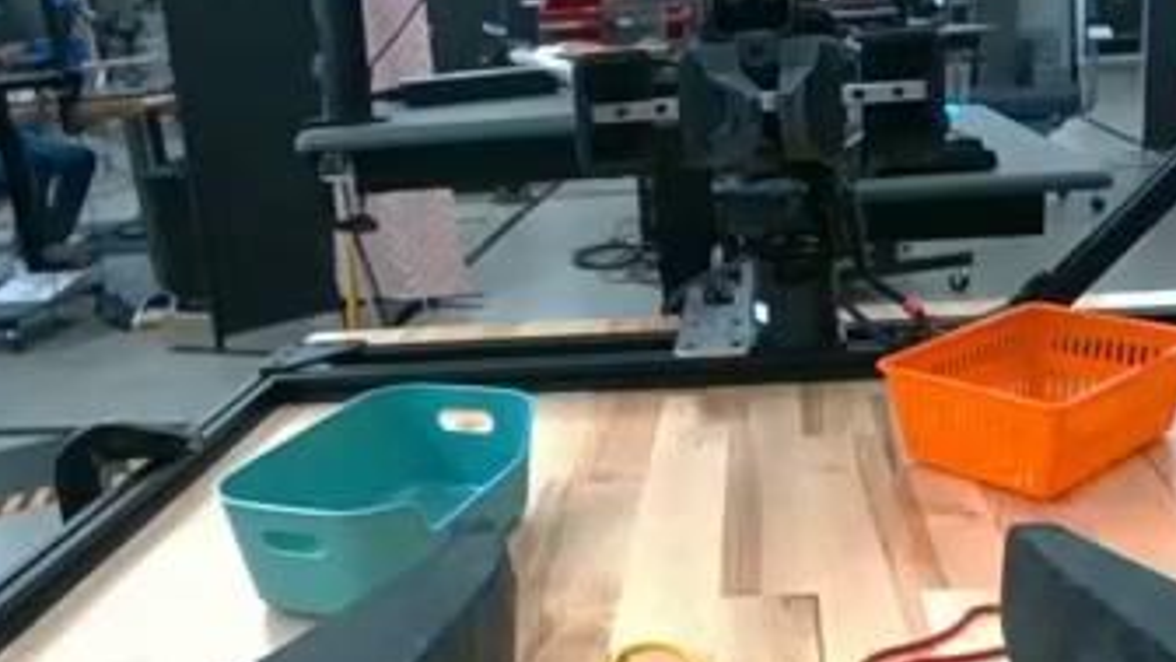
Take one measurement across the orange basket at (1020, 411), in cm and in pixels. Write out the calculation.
Physical span ≈ 15.9 cm
Opposite edges: (885, 375), (1171, 423)
Apparent span = √((1171 − 885)² + (423 − 375)²) = 290 px
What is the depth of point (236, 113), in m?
3.427
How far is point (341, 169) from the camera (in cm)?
115.5
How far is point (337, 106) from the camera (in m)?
1.164
